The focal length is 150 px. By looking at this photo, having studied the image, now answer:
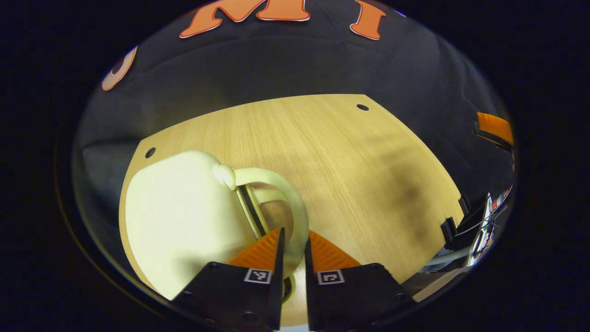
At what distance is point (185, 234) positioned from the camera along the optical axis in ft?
0.322

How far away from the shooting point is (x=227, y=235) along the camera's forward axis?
0.115 m

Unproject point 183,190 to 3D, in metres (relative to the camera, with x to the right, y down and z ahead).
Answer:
(-0.114, 0.025, 0.118)

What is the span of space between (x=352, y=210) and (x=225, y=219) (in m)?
0.225

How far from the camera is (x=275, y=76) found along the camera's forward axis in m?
0.413

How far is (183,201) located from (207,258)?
2.68 inches

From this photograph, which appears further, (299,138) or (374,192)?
(299,138)

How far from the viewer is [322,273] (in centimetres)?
6.3

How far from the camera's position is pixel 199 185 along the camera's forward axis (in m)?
0.126

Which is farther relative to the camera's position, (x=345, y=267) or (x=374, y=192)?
(x=374, y=192)

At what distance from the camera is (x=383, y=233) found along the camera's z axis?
0.736 feet

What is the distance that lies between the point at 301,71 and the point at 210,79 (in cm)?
30.6

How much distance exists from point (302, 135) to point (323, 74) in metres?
0.291

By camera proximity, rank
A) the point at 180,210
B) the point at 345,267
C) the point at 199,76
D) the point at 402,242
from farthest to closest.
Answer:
the point at 199,76 > the point at 402,242 > the point at 180,210 > the point at 345,267

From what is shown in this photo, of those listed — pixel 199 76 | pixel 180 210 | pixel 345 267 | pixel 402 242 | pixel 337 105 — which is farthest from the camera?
pixel 337 105

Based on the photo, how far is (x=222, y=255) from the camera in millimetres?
102

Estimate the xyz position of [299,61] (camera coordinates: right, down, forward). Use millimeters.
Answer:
(16, -410, 372)

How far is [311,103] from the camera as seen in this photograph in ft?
1.533

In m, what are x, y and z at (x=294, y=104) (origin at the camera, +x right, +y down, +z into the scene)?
(0.000, -0.250, 0.465)

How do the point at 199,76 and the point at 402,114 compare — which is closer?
the point at 199,76

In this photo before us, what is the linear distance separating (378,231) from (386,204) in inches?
2.68

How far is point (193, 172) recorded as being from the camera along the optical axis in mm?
130

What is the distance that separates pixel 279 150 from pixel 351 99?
0.397m
